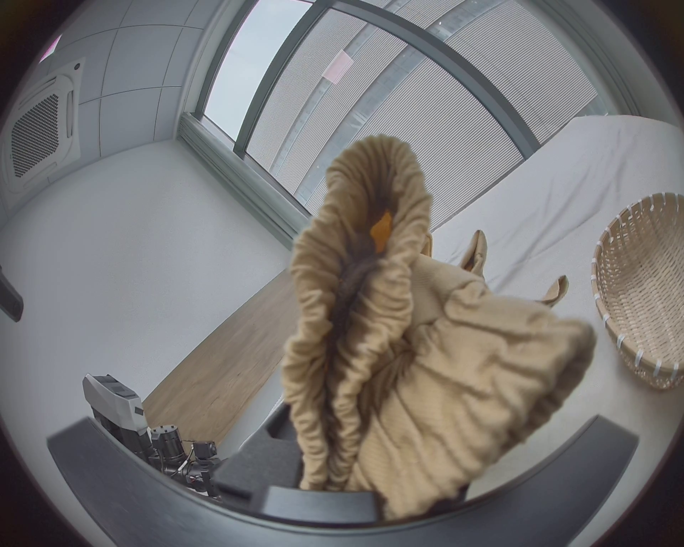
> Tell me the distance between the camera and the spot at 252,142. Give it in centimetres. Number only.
133
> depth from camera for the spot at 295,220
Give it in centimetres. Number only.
131
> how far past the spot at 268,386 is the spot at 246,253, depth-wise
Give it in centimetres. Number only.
44
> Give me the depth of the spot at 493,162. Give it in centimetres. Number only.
75
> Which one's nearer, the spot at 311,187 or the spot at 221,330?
spot at 221,330
